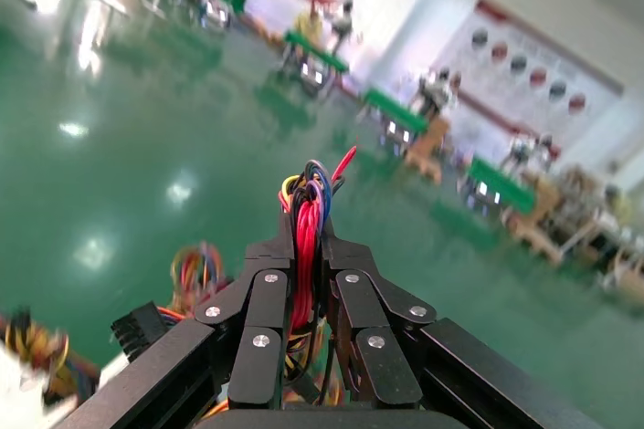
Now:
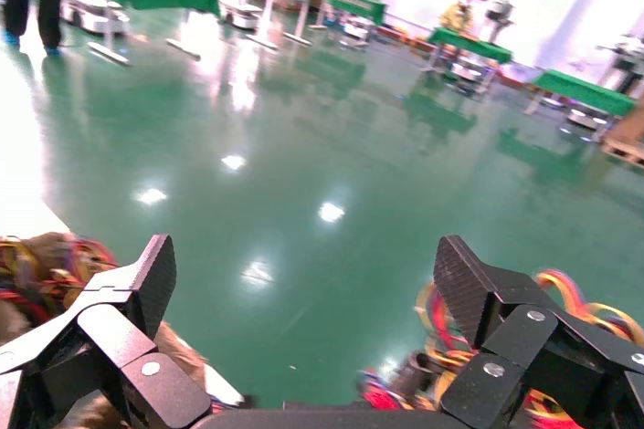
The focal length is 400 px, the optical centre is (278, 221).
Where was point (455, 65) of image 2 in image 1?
[304, 66]
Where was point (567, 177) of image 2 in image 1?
[377, 178]
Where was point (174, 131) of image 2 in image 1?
[1, 87]
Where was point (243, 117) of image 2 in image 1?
[86, 82]
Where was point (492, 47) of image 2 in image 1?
[334, 56]
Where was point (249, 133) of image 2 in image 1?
[93, 101]
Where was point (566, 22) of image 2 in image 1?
[390, 49]
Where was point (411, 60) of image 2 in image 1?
[266, 54]
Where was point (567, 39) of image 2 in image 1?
[390, 64]
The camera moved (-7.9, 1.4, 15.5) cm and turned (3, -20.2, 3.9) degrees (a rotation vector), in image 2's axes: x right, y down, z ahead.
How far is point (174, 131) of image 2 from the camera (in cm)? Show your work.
In image 1: (1, 87)
Lens distortion: small
With the camera's turn undone = (1, 87) rotated by (-3, 20.2, -3.9) degrees = (171, 140)
Parallax in y = 140 - 131 = 9 px, too small to triangulate
Depth by eye ≈ 239.9 cm
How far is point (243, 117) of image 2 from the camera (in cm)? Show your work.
In image 1: (86, 82)
Lens distortion: small
With the camera's turn undone = (86, 82) rotated by (-3, 20.2, -3.9) degrees = (234, 125)
Parallax in x = 234 - 243 = -9 px, too small to triangulate
Depth by eye ≈ 270.5 cm
